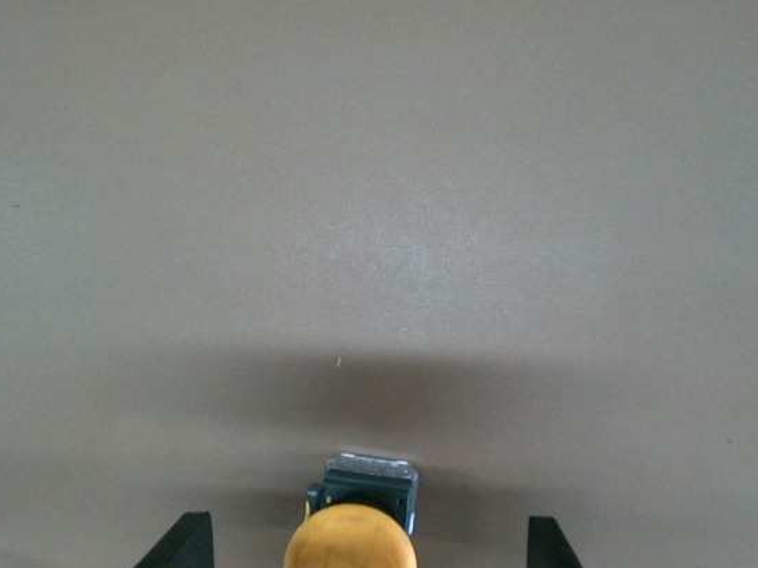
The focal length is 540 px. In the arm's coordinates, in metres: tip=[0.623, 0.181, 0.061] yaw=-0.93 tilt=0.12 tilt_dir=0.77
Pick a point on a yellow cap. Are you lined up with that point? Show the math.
Yellow cap: pixel (349, 560)
Spot straight below the gripper: (375, 529)
Error right in the picture ≈ -0.006 m
Error up in the picture ≈ -0.003 m
Picture right, in the arm's axes = (cos(yaw), sin(yaw)) = (cos(-0.93), sin(-0.93)) = (0.598, -0.802)
Picture up, in the arm's axes = (-sin(yaw), cos(yaw)) = (0.802, 0.598)
Move = error right × picture right + error up × picture up = -0.006 × (0.598, -0.802) + (-0.003) × (0.802, 0.598) = (-0.006, 0.003) m
Target = tip + move = (0.623, 0.181) + (-0.006, 0.003) = (0.617, 0.184) m
Length of the move = √((-0.006)² + 0.003²) = 0.007 m
Lined up (within 0.02 m)? 0.007 < 0.02, so yes
